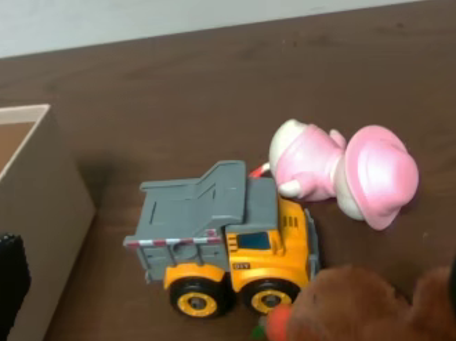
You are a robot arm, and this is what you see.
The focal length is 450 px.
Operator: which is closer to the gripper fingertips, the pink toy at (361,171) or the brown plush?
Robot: The brown plush
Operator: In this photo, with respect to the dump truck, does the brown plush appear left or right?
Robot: Right
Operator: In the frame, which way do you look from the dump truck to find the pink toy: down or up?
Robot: Up
